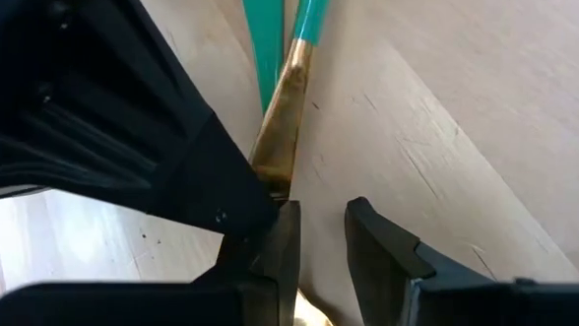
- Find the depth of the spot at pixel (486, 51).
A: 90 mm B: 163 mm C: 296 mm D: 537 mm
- A
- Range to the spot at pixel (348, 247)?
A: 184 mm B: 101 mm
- B
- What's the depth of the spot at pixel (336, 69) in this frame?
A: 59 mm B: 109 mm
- B
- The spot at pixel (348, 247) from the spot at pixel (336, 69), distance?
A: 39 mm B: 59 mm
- B
